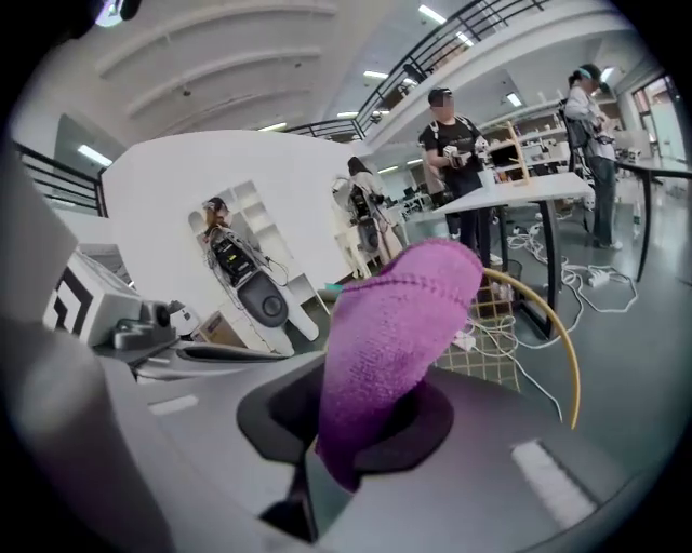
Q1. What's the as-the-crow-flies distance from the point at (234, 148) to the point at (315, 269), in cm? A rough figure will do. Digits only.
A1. 198

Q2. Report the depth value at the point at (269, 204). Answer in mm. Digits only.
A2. 1838

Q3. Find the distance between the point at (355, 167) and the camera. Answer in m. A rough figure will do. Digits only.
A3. 1.66

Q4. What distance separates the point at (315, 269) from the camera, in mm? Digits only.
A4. 2261

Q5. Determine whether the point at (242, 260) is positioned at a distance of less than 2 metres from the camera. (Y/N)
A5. Y

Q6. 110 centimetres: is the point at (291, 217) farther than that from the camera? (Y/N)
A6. Y

